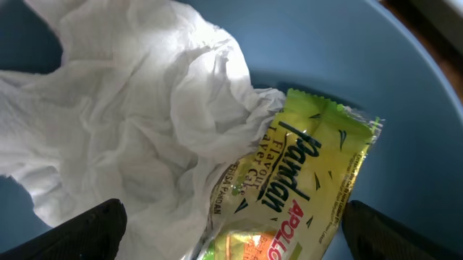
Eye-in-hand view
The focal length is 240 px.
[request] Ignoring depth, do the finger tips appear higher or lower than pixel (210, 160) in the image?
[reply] Lower.
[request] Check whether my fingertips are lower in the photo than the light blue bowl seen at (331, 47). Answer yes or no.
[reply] Yes.
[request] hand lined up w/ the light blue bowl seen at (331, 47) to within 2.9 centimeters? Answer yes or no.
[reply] No.
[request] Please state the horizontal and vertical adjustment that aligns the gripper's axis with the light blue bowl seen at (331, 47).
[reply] 4.0 centimeters to the right, 6.1 centimeters up.
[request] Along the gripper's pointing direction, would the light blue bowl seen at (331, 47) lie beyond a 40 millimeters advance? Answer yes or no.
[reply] No.
